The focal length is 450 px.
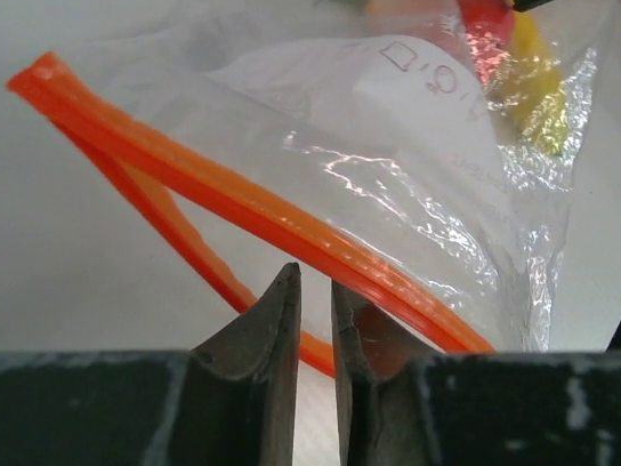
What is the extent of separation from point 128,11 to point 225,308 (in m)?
0.14

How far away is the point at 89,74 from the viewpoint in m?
0.18

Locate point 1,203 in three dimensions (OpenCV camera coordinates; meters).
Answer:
(-0.109, -0.010, 0.158)

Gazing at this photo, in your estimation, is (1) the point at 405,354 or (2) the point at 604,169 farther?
(2) the point at 604,169

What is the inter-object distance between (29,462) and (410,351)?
6.1 centimetres

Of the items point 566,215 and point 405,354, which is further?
point 566,215

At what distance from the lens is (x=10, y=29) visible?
0.17 m

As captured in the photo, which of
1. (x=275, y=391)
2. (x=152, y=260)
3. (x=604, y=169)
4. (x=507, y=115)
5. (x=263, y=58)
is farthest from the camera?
(x=604, y=169)

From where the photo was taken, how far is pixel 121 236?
0.17 metres

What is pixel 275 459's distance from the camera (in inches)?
2.88

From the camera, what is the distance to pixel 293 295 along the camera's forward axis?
11.7 cm

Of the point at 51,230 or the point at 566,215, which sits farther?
the point at 566,215

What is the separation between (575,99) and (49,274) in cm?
32.0

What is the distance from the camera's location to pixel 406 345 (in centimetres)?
8.2

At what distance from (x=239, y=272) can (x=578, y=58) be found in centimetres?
27.5

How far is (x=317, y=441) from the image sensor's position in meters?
0.18

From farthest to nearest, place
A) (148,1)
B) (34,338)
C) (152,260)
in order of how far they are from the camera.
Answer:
(148,1) > (152,260) > (34,338)

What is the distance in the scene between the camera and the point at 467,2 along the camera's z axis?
205 mm

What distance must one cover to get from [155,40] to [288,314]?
0.504ft

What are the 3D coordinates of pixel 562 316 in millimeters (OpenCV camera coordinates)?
(146, 49, 253)

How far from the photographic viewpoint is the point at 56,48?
177 millimetres

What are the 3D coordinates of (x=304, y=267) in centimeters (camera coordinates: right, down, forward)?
(-0.3, 1.5, 19.6)

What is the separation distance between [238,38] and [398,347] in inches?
7.17
